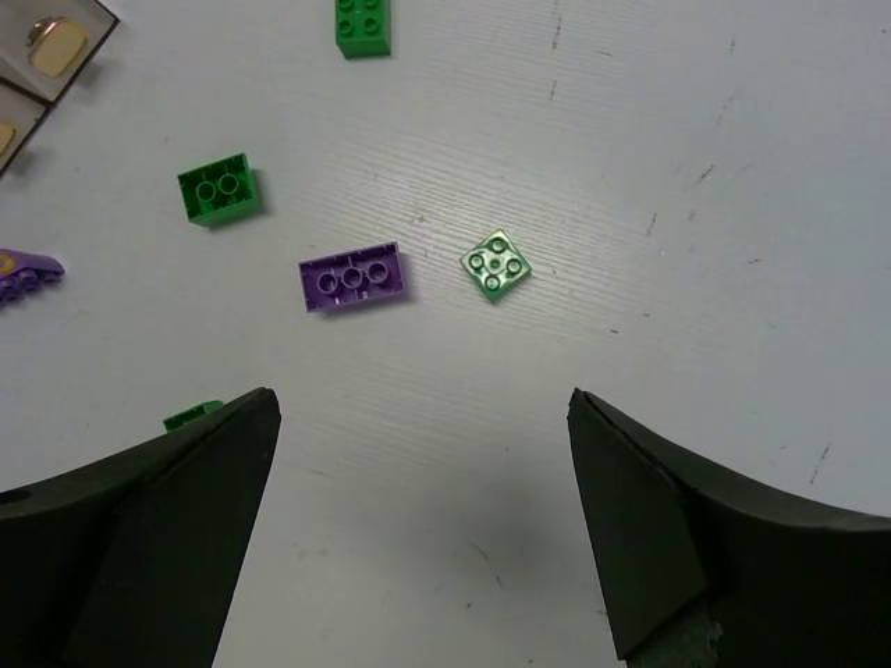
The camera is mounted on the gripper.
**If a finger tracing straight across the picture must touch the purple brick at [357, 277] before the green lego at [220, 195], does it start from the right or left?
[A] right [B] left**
A

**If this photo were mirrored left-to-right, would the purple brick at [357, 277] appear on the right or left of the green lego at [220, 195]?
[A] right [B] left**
B

